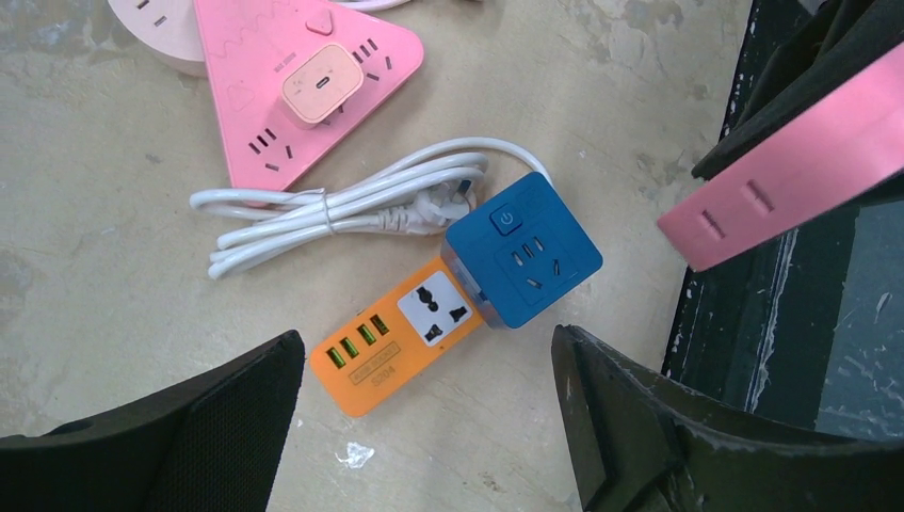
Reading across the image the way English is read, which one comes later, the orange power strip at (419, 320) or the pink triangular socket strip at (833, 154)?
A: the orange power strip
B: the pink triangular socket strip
B
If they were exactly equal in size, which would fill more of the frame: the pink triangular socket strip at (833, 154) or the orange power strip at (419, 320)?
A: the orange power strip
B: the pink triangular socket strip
B
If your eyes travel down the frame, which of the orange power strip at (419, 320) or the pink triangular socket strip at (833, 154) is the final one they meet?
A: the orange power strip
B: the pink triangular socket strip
A
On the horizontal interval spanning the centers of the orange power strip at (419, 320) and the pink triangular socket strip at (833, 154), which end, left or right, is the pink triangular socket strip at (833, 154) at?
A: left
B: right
B
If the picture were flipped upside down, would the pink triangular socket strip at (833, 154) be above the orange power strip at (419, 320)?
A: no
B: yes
A
